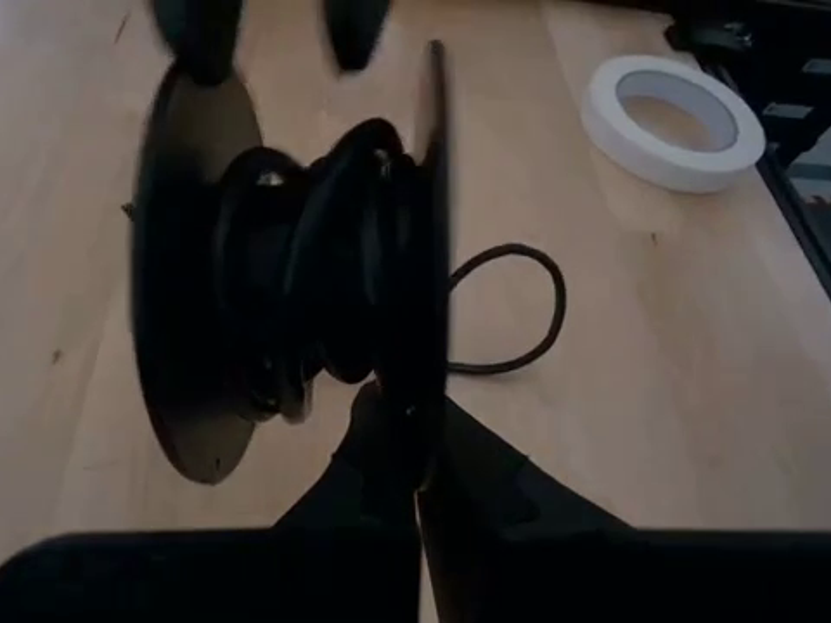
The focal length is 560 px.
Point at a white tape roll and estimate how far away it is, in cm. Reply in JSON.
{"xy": [631, 77], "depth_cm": 38.2}
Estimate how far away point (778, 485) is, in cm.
24.7
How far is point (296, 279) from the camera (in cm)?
9.5
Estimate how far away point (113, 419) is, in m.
0.222
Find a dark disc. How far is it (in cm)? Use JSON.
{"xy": [196, 407], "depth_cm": 9.4}
